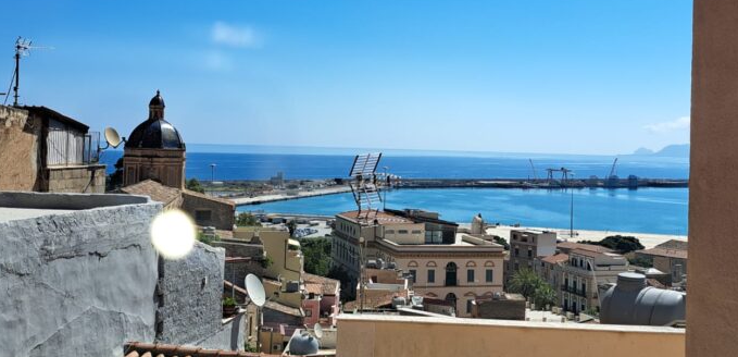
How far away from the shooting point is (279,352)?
54.6 feet

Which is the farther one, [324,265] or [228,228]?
[324,265]

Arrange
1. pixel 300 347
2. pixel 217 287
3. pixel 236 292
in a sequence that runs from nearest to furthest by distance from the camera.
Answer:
pixel 217 287 → pixel 300 347 → pixel 236 292

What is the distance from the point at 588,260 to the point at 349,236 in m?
15.9

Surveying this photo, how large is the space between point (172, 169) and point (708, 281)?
96.3 ft

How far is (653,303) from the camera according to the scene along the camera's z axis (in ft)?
17.1

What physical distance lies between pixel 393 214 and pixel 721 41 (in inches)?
1795

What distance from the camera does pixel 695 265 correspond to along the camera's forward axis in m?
2.35

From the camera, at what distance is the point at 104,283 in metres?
5.29

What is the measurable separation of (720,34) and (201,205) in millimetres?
26897

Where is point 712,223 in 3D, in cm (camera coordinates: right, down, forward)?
(112, 15, 226)

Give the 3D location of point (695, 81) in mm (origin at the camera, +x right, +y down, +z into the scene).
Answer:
(1112, -332, 2357)

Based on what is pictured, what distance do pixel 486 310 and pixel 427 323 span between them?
14.1 meters

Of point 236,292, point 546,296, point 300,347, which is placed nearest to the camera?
point 300,347

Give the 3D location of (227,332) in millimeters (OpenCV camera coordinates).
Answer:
(-1571, 1708, 7707)

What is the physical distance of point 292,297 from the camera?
21.8m

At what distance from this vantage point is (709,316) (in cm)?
227

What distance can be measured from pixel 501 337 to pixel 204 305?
3.70 m

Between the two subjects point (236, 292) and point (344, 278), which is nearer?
point (236, 292)

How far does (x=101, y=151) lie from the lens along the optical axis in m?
19.4

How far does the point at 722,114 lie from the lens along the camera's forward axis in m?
2.22

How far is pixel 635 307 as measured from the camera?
5312mm

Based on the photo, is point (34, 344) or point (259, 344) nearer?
point (34, 344)
